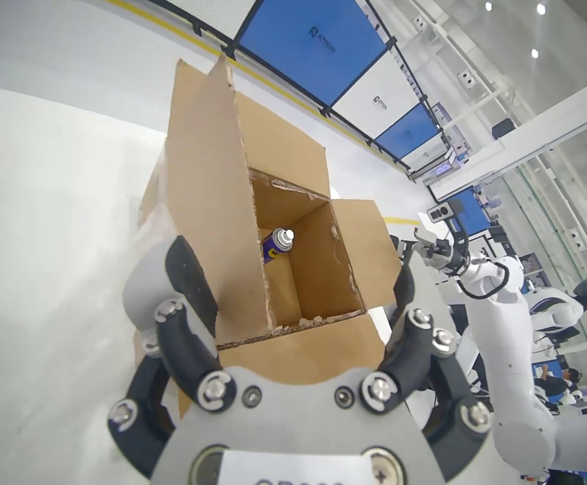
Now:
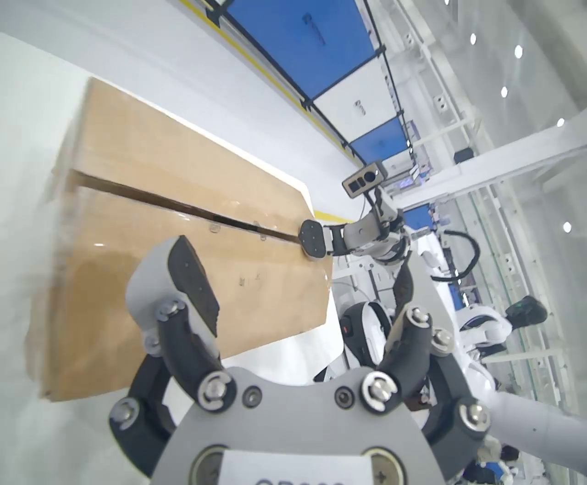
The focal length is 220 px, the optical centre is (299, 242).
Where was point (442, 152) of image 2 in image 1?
[479, 129]
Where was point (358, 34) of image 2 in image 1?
[365, 32]
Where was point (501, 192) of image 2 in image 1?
[552, 161]
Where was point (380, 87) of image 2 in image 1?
[398, 78]
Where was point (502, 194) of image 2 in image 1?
[554, 163]
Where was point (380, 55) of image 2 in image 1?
[392, 47]
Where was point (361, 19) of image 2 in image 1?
[366, 17]
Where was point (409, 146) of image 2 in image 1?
[439, 130]
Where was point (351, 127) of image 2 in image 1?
[374, 124]
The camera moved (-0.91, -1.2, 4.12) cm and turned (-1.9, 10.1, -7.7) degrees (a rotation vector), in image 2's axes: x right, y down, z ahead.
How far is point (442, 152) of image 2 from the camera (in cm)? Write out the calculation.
Match in image 1: (479, 129)
Lens distortion: too large to triangulate
Depth by eye: about 689.7 cm
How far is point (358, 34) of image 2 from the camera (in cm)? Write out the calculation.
Match in image 1: (365, 32)
Lens distortion: too large to triangulate
Depth by eye: about 213.0 cm
